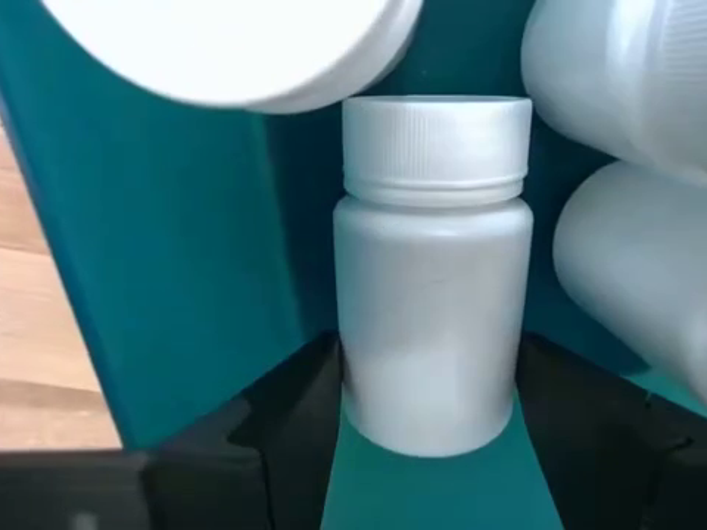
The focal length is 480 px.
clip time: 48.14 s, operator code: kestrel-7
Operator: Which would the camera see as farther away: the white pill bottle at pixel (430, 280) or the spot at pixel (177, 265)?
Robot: the spot at pixel (177, 265)
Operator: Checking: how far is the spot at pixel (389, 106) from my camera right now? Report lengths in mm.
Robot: 75 mm
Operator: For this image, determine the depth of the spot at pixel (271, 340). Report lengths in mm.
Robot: 134 mm
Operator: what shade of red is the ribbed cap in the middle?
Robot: it's not red, it's white
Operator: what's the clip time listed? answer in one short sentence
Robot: the clip time is 48.14 s.
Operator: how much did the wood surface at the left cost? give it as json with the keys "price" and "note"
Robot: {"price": null, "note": "can't tell from the photo"}
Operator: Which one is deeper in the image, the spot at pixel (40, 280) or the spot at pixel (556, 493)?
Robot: the spot at pixel (40, 280)
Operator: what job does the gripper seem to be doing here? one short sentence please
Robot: it seems to be picking up or placing a bottle among several others.
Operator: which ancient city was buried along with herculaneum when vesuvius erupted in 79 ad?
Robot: pompeii
